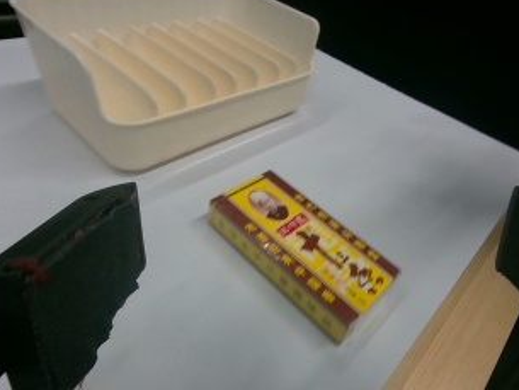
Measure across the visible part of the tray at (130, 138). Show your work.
Real span ≈ 24.2 cm
Edge pixels: (42, 82), (309, 73)
Apparent span = sqrt((309 - 42)^2 + (82 - 73)^2) = 267 px
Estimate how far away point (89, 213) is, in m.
0.069
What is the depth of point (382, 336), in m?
0.222
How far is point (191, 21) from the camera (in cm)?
38.9
